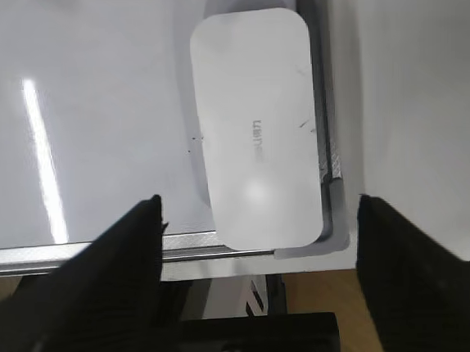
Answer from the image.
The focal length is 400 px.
Question: What's the straight-line gap from fingertip to the eraser seen at (255, 126) (centimeters)? Tell me briefly.
Answer: It measures 9.5 cm.

